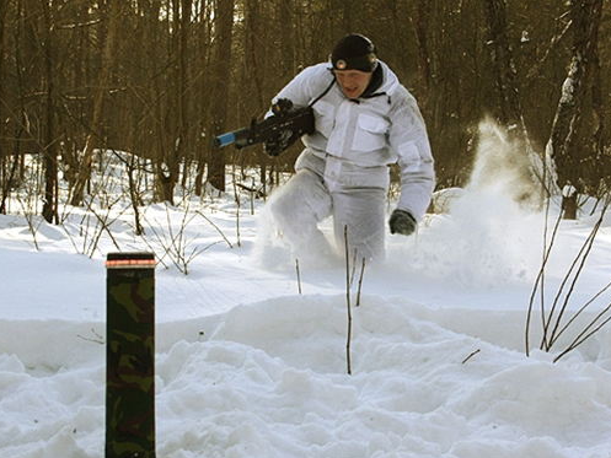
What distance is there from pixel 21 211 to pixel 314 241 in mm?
5179

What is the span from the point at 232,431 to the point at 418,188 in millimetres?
2696

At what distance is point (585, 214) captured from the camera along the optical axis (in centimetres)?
1039

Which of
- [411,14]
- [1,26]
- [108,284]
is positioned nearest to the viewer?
[108,284]

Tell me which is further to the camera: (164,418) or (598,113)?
(598,113)

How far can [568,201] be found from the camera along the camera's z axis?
29.3 ft

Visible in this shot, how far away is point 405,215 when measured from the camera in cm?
423

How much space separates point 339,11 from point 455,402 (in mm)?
15170

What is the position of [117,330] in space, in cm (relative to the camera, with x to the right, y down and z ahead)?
(-42, 23, 175)

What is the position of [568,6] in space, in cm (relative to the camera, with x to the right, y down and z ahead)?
(511, -432, 1417)

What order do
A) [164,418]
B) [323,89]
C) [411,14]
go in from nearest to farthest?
[164,418], [323,89], [411,14]

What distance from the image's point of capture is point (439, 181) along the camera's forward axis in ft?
43.6

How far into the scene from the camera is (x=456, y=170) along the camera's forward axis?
14218 millimetres

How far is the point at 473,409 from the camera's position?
2.21m

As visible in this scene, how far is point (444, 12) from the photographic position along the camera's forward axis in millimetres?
15588

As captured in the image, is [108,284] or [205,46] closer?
[108,284]

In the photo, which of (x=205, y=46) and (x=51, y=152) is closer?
(x=51, y=152)

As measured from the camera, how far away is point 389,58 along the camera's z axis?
18.1 meters

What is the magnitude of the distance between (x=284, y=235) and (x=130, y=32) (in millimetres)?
7624

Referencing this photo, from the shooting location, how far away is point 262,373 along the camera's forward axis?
8.10 feet

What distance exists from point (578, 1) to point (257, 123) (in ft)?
22.7

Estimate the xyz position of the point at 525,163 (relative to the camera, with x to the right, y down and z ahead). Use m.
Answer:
(2.92, -0.86, 9.79)

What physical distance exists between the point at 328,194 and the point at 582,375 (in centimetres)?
261
